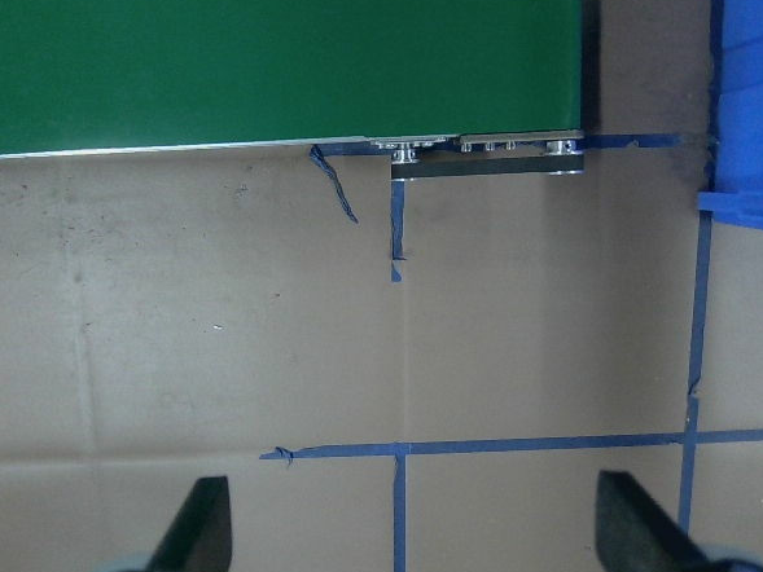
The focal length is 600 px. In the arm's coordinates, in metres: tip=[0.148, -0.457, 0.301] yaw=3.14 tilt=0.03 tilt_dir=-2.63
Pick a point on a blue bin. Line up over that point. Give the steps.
Blue bin: pixel (744, 198)
Where the gripper would land: (370, 307)
Error right in the picture: about 0.252 m
Error up in the picture: about 0.077 m
Picture right, in the arm's axes = (cos(yaw), sin(yaw)) = (cos(3.14), sin(3.14)) = (-1.000, 0.002)
Picture up, in the arm's axes = (-sin(yaw), cos(yaw)) = (-0.002, -1.000)
Move = error right * picture right + error up * picture up = 0.252 * (-1.000, 0.002) + 0.077 * (-0.002, -1.000) = (-0.252, -0.076) m
Goal = tip + move = (0.148, -0.457) + (-0.252, -0.076) = (-0.104, -0.533) m
Distance to move = sqrt((-0.252)^2 + (-0.076)^2) = 0.263 m
Lined up to begin with (within 0.02 m)? 0.263 >= 0.02, so no
